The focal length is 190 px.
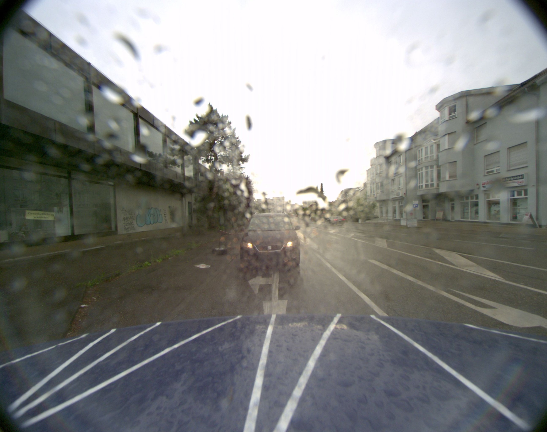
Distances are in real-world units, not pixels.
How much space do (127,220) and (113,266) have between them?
570cm

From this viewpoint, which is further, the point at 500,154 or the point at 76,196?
the point at 500,154

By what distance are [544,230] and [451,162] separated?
342 inches

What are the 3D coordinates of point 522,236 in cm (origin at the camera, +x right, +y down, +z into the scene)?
(1337, 99, 1034)

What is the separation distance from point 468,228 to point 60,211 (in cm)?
2490

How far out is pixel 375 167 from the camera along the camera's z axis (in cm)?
3161

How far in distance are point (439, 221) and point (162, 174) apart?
27.5 meters

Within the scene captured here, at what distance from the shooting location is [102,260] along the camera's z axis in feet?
22.4

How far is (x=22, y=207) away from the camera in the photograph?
292 inches

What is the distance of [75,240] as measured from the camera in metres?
7.91

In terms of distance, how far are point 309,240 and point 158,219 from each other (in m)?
10.6

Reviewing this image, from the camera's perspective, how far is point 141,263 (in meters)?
6.64

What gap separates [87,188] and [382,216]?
36.7m

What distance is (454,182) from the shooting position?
1822 cm

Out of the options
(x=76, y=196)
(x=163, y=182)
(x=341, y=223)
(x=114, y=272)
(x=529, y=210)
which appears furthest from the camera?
(x=341, y=223)

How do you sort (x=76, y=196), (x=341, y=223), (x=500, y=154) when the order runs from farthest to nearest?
(x=341, y=223), (x=500, y=154), (x=76, y=196)

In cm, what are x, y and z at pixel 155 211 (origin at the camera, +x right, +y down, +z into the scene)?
(-822, -47, 1320)

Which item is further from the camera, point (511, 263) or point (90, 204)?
point (90, 204)

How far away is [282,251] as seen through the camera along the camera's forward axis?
533 centimetres

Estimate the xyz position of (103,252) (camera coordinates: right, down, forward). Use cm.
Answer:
(-737, 146, 826)

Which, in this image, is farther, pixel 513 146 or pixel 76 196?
pixel 513 146

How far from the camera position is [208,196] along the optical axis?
69.1 ft

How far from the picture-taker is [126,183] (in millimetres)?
10767
